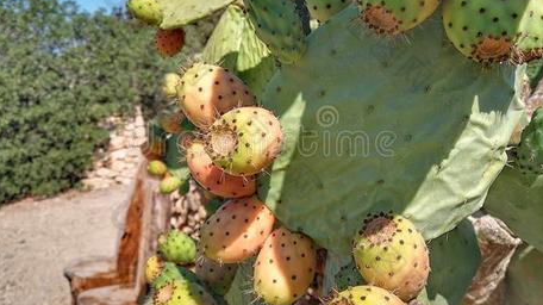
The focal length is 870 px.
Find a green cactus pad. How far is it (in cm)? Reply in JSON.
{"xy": [386, 131], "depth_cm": 62.2}
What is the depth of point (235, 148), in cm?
57.5
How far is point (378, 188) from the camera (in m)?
0.63
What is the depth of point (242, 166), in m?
0.58
